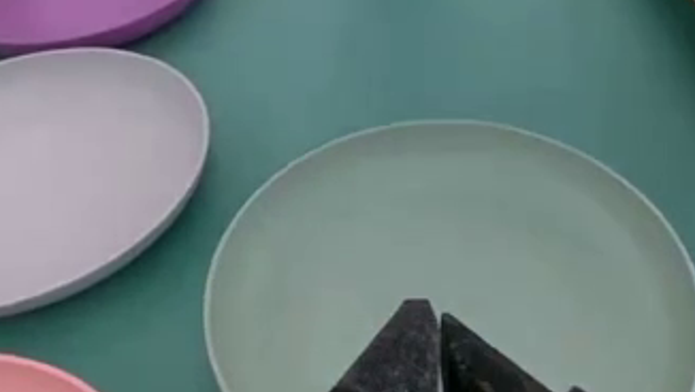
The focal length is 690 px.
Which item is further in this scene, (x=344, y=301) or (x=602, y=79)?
(x=602, y=79)

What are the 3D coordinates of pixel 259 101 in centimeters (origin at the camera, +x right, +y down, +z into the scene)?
(-5.1, -5.5, 40.6)

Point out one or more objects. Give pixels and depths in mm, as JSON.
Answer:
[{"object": "pale green plate", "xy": [453, 269], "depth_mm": 309}]

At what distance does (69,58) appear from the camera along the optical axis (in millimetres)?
411

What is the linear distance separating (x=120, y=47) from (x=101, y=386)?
0.250 meters

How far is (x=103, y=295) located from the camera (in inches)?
12.36

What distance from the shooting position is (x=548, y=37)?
17.02 inches

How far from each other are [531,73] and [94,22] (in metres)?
0.294

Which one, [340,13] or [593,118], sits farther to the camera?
[340,13]

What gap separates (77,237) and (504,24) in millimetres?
288

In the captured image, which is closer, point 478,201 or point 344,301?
point 344,301

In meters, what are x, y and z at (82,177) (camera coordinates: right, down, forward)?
(-0.138, -0.009, 0.362)

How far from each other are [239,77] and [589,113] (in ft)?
0.673

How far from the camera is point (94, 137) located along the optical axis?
0.384 m

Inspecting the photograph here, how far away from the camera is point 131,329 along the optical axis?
0.300m

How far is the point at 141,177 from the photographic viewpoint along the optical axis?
1.171 ft

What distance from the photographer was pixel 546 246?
1.041 ft

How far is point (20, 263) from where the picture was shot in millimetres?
325
